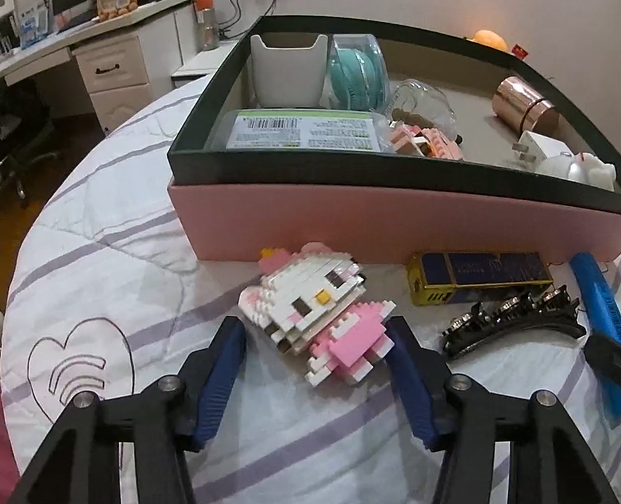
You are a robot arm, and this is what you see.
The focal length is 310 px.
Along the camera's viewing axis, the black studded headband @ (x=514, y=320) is 11.1 cm out.
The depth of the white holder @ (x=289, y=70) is 17.7 cm.
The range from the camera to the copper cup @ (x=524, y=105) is 19.1 cm.
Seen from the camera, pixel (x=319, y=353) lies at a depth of 9.9 cm.
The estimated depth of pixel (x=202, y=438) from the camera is 6.5 cm.
